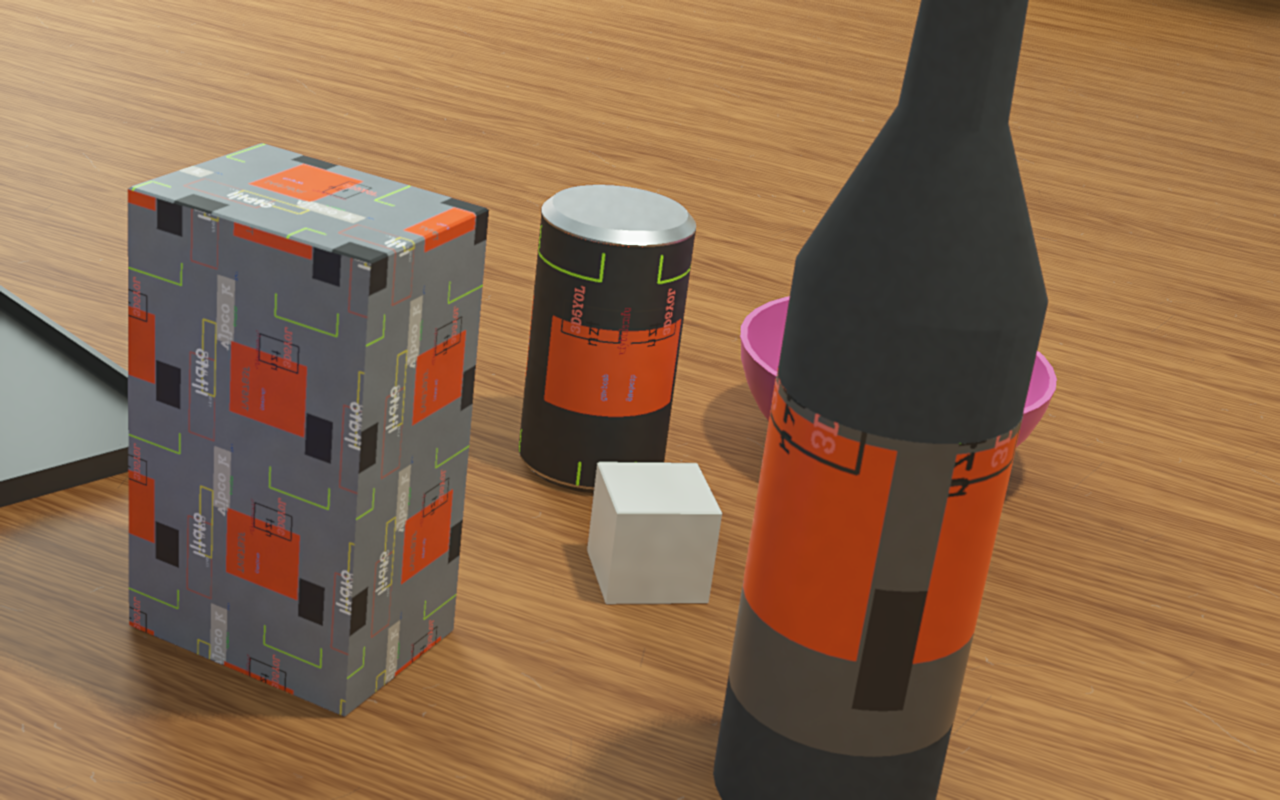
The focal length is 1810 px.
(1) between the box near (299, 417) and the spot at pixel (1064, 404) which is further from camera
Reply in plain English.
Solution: That would be the spot at pixel (1064, 404).
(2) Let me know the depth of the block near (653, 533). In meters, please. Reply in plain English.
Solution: The camera is 0.700 meters from the block near (653, 533).
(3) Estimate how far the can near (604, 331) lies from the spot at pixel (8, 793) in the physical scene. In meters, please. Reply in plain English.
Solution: That's roughly 0.304 meters.
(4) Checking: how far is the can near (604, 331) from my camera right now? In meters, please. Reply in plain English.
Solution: Around 0.757 meters.
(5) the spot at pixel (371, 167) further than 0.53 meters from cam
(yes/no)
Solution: Yes.
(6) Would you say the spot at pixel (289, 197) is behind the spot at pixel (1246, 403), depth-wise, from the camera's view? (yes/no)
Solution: No.
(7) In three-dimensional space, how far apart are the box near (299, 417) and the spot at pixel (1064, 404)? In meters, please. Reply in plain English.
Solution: My estimate is 0.487 meters.
